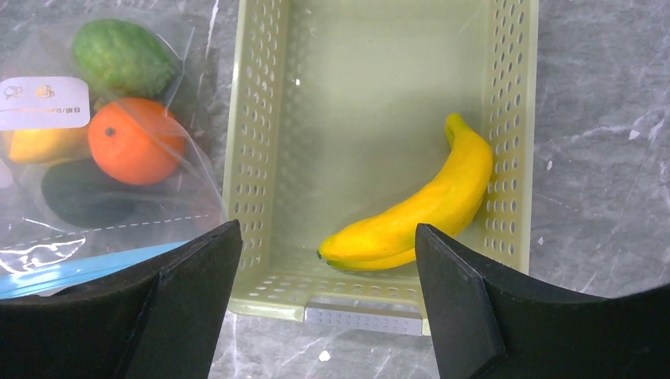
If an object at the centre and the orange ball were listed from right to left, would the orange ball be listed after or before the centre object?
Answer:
after
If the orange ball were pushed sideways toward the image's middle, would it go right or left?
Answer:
right
